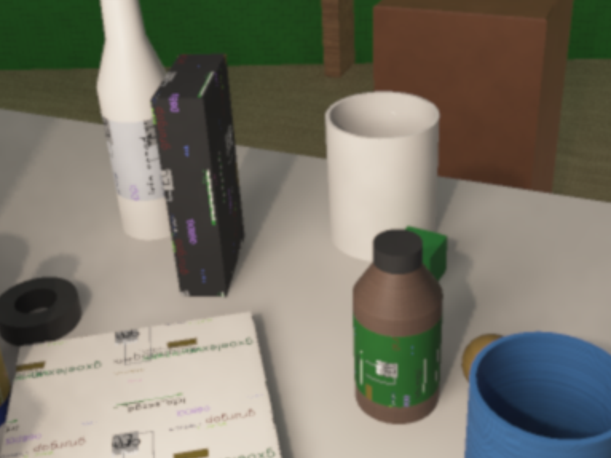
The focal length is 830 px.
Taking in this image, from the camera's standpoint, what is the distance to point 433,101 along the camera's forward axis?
165.1cm

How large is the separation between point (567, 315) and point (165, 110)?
0.330 metres

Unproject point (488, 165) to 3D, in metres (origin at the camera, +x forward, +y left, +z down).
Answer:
(1.674, -0.369, -0.129)

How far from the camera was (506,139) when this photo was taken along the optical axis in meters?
1.630

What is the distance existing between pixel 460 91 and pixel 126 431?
123.5 centimetres

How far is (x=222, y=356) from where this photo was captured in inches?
22.69

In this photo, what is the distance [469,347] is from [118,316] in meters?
0.272

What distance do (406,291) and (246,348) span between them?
0.461ft

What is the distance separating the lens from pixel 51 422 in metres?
0.532

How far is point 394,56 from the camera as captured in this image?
163.4cm

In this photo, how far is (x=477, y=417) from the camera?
0.403m

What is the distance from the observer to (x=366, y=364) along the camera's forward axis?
0.526 meters

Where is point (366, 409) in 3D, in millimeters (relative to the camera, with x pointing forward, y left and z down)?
(547, -39, 117)

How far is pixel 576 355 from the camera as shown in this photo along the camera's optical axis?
17.19 inches

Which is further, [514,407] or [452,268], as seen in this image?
[452,268]
